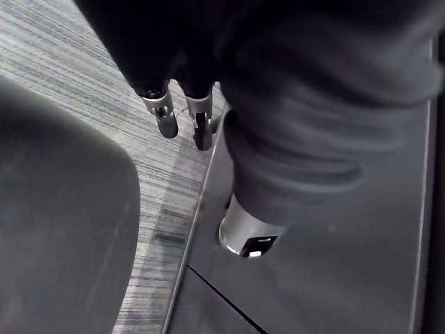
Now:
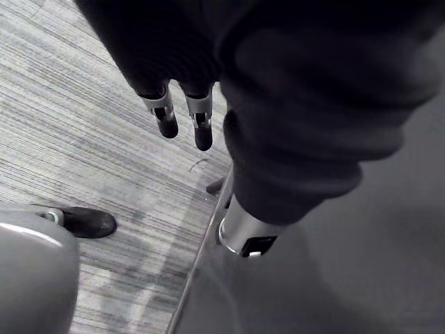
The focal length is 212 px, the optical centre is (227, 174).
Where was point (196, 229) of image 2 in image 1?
[187, 175]
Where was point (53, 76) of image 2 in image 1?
[17, 11]
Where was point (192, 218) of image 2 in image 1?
[182, 165]
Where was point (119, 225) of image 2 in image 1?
hidden
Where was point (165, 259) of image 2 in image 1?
[161, 202]
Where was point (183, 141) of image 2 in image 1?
hidden
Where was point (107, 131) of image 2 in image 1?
[85, 75]
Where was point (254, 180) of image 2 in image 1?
on the gripper
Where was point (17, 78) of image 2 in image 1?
out of view
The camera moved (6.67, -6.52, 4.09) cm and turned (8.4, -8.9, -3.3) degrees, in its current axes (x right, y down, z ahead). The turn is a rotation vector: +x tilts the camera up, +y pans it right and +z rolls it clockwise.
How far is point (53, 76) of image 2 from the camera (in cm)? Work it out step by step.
Match in image 1: (17, 11)
Lens distortion: too large to triangulate
Depth by eye ≈ 52.0 cm
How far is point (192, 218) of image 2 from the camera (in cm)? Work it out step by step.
Match in image 1: (182, 165)
Lens distortion: small
With the camera's turn undone = (182, 165) rotated by (-8.4, 8.9, 3.3) degrees = (215, 194)
Disparity in y = 194 − 218 = -24 px
Pixels from centre = 194 − 174 = 20 px
Depth = (focal length × move down − pixels from centre × move ahead) / disparity = (212 × (-6.52) − 20 × 4.09) / (-24) = (-1382.24 − 81.8) / (-24) = -1464.04 / (-24) = 61.0 cm
